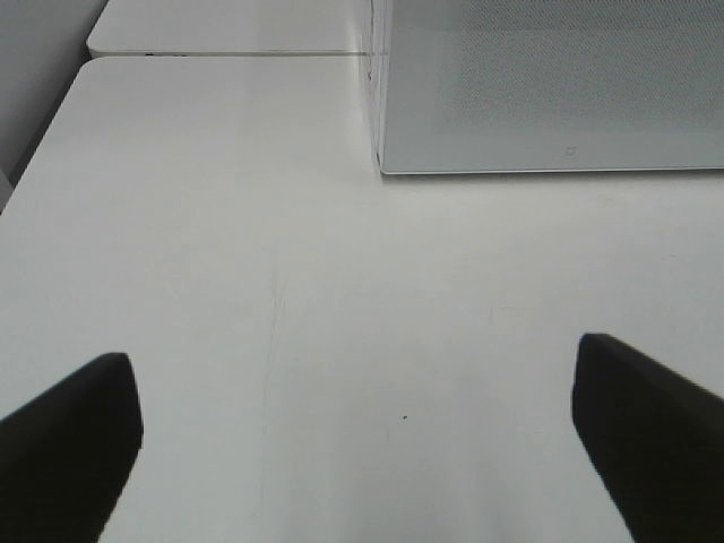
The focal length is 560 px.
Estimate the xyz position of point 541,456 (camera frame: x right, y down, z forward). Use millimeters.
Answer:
(119, 138, 370)

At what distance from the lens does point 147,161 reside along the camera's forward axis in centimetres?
56.4

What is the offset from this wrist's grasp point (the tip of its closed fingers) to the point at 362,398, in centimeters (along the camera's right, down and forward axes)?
(0.2, 7.6, 27.5)

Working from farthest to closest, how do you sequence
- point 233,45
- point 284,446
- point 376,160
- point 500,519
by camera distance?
point 233,45
point 376,160
point 284,446
point 500,519

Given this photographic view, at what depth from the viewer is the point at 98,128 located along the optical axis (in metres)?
0.598

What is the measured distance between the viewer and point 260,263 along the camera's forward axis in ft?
1.564

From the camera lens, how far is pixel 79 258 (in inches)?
18.85

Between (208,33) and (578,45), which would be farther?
(208,33)

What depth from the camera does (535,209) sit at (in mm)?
521

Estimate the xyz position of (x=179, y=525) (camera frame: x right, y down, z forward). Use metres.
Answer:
(-0.109, 0.168, 0.340)

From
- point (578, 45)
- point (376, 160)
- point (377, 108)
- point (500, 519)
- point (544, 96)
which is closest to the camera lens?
point (500, 519)

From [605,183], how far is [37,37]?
2.049ft

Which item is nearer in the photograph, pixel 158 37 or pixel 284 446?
pixel 284 446

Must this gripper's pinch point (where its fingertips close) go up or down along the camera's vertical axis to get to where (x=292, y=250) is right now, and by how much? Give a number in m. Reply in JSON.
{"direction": "up", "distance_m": 0.029}

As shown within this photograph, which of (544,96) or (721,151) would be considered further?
(721,151)

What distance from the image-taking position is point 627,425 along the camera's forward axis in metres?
0.102

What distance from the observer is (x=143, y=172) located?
55.2 centimetres

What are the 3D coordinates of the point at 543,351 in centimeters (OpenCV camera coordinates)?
(13.8, 7.8, 42.2)

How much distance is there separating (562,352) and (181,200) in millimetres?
358

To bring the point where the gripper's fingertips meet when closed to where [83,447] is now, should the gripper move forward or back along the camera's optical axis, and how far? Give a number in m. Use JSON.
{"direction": "back", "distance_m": 0.022}

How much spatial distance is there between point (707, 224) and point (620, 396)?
19.23 inches

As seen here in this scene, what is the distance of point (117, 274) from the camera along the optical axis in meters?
0.467

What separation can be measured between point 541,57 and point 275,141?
0.274m

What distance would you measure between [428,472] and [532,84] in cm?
31.4

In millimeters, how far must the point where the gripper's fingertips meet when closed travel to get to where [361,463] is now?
268

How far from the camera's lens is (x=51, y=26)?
0.652 m

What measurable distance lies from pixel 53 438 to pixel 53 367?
1.208ft
